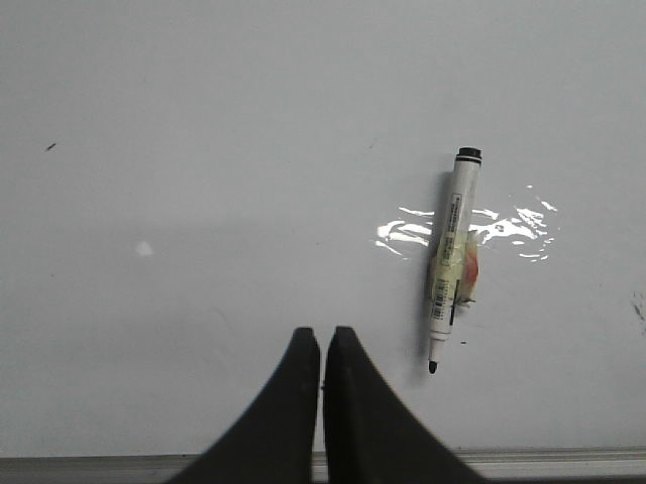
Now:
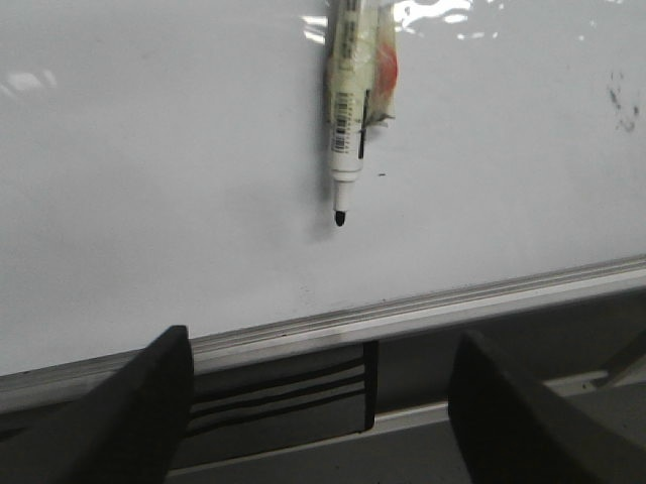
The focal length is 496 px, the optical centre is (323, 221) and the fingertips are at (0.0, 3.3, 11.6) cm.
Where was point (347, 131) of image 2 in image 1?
[443, 304]
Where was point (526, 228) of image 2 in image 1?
[574, 404]
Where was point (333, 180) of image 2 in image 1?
[430, 339]
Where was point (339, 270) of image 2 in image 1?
[427, 414]
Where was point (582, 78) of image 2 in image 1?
[612, 293]
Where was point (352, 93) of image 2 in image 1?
[448, 280]
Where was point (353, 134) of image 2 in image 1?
[447, 307]
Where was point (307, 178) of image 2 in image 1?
[409, 337]
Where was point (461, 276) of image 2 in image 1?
[523, 438]
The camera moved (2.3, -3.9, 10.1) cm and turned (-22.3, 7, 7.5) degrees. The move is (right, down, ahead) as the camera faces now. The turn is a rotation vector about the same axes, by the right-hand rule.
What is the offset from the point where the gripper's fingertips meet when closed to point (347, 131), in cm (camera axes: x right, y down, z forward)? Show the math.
Same point in image 1: (443, 304)
Lens distortion: small
With the camera's turn undone = (443, 304) rotated by (22.3, -7, -7.5) degrees = (378, 96)
Parallax in y = 96 - 131 = -35 px
Pixels from centre = 96 - 221 = -125 px
Depth = (focal length × move down - pixels from centre × move ahead) / parallax = (496 × (-3.9) - (-125) × 10.1) / (-35) = (-1934.4 - (-1262.5)) / (-35) = -671.9 / (-35) = 19.2 cm
Right of the camera = (x - centre x) × depth / focal length = (347 - 323) × 19.2 / 496 = 0.9 cm
Down from the camera = (y - centre y) × depth / focal length = (131 - 221) × 19.2 / 496 = -3.5 cm
Offset = (right, down, depth) - fingertips = (0.9, -3.5, 19.2) - (0.0, 3.3, 11.6) = (0.9, -6.8, 7.6) cm
Between the fingers? no
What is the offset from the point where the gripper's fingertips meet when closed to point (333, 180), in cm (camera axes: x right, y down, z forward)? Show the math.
Same point in image 1: (430, 339)
Lens distortion: small
With the camera's turn undone = (430, 339) rotated by (22.3, -7, -7.5) degrees = (368, 132)
Parallax in y = 132 - 180 = -48 px
Pixels from centre = 132 - 221 = -89 px
Depth = (focal length × move down - pixels from centre × move ahead) / parallax = (496 × (-3.9) - (-89) × 10.1) / (-48) = (-1934.4 - (-898.9)) / (-48) = -1035.5 / (-48) = 21.6 cm
Right of the camera = (x - centre x) × depth / focal length = (333 - 323) × 21.6 / 496 = 0.4 cm
Down from the camera = (y - centre y) × depth / focal length = (180 - 221) × 21.6 / 496 = -1.8 cm
Offset = (right, down, depth) - fingertips = (0.4, -1.8, 21.6) - (0.0, 3.3, 11.6) = (0.4, -5.1, 10.0) cm
Between the fingers? no
